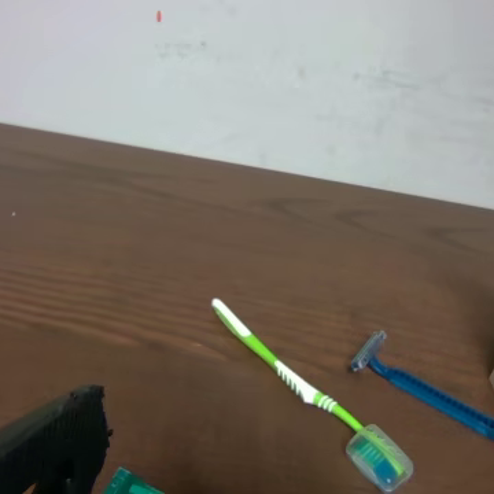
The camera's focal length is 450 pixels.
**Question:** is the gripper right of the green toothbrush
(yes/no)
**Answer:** no

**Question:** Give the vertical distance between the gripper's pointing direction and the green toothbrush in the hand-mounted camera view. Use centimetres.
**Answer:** down 15.2 cm

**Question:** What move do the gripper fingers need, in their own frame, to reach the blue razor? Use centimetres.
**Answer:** right 9.7 cm, down 16.4 cm, forward 16.1 cm

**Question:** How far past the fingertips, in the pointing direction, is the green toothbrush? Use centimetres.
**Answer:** 10.6 cm

